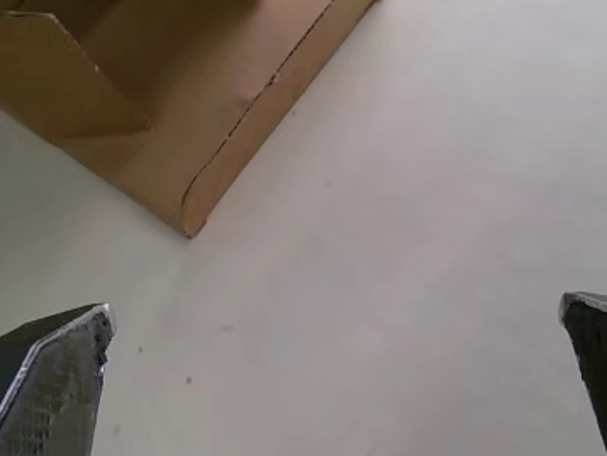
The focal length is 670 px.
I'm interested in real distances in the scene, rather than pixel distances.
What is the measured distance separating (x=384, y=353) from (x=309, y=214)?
0.162 feet

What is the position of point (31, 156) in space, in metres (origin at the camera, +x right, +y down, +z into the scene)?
(-0.094, -0.024, 0.227)

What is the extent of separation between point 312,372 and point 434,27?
0.11 metres

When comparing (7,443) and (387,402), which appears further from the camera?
(387,402)

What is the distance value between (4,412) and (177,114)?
161 mm

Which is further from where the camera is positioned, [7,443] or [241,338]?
[241,338]

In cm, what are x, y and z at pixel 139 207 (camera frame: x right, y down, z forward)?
(-5.2, -0.6, 20.7)

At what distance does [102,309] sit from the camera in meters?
0.10

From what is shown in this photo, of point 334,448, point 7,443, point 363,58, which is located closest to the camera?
point 7,443

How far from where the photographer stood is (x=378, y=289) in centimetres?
17.3

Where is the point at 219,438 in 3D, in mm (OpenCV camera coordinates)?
(-22, 54, 163)

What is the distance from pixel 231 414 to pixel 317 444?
0.03 metres

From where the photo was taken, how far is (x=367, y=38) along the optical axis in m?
0.21

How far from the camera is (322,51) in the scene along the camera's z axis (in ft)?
0.70

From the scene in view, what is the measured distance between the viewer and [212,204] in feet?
0.66

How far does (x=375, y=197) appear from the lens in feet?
0.62

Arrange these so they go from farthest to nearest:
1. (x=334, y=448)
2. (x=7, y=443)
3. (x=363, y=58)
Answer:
(x=363, y=58) > (x=334, y=448) > (x=7, y=443)

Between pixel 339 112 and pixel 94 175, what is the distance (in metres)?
0.08

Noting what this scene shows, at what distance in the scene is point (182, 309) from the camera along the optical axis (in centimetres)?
18.5

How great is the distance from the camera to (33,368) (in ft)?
0.23

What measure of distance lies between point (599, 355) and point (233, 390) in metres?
0.10

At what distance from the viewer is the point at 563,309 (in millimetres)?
104
